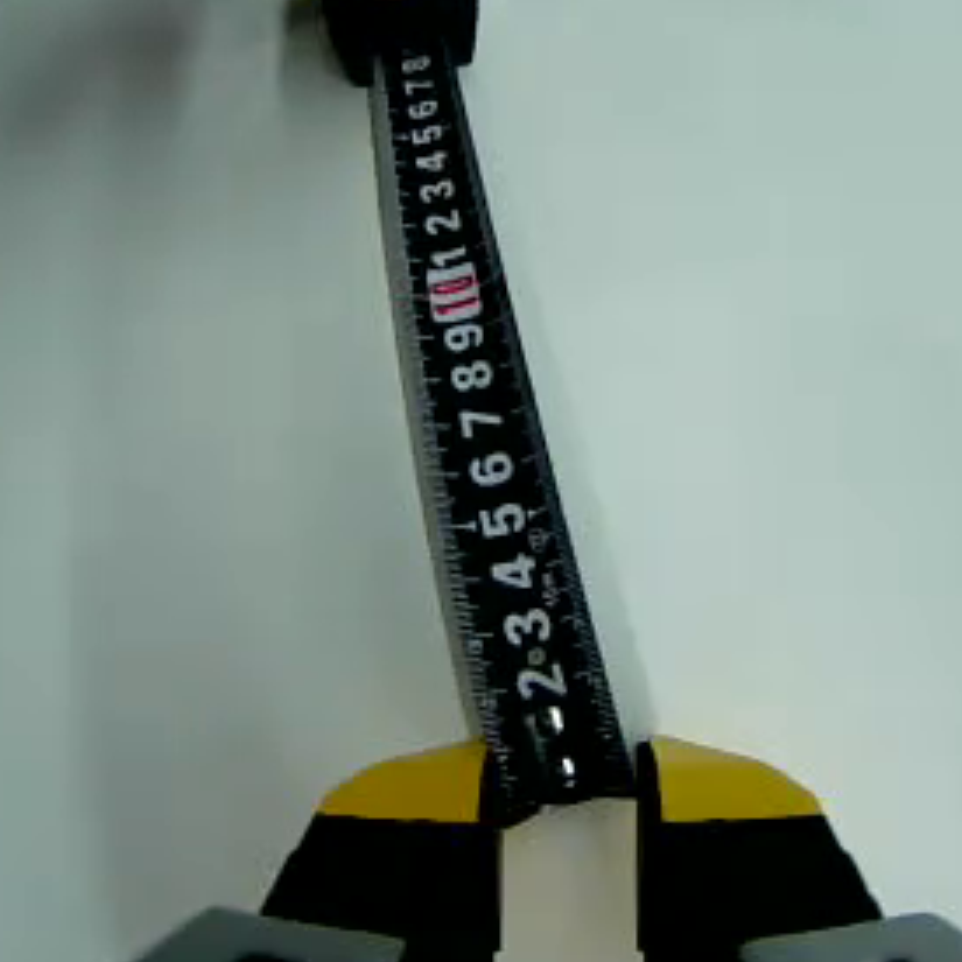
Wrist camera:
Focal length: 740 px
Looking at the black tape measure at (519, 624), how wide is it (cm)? 2.2 centimeters
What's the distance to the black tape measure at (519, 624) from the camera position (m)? 0.116 meters
